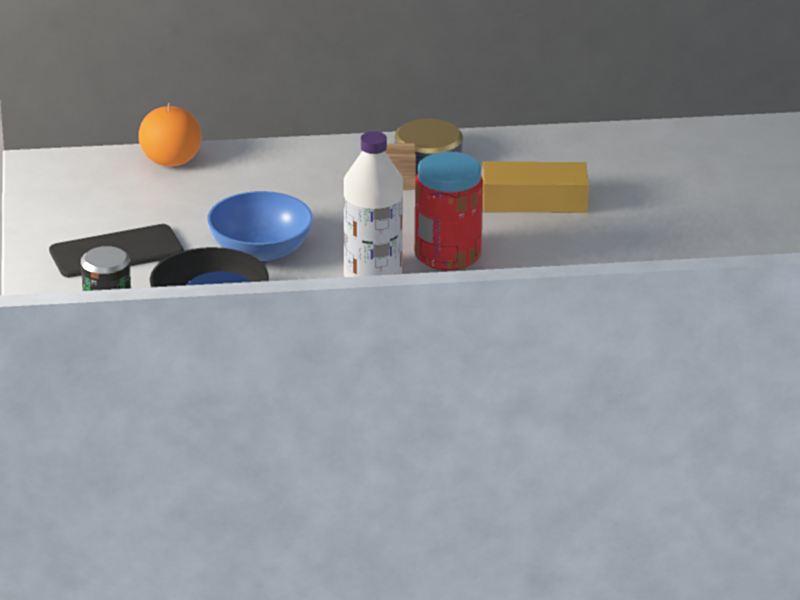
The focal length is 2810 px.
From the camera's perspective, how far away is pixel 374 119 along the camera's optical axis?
3884mm

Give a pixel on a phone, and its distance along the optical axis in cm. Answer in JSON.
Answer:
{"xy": [130, 240], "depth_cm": 332.0}

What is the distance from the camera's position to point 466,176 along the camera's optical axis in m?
3.227

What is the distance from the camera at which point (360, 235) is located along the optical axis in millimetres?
3211

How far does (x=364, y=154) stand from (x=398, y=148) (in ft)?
0.875

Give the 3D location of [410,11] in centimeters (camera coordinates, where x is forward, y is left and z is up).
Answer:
(380.2, -1.4, 39.1)

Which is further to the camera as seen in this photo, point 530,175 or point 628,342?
point 530,175

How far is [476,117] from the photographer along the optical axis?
153.60 inches

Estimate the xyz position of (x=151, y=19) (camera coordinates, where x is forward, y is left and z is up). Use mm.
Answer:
(3764, 333, 376)

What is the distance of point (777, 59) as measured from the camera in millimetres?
3908

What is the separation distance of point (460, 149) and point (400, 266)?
0.285 metres

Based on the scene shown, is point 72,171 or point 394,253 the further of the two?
point 72,171

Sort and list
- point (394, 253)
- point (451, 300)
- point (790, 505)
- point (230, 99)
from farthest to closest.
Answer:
point (230, 99), point (394, 253), point (790, 505), point (451, 300)

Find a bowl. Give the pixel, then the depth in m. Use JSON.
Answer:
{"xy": [260, 223], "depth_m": 3.352}

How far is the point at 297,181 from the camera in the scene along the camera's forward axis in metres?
3.459

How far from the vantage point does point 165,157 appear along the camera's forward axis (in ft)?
11.330

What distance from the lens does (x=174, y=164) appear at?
11.375ft

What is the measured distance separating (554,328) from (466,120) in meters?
1.205

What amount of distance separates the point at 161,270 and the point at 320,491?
1.633ft
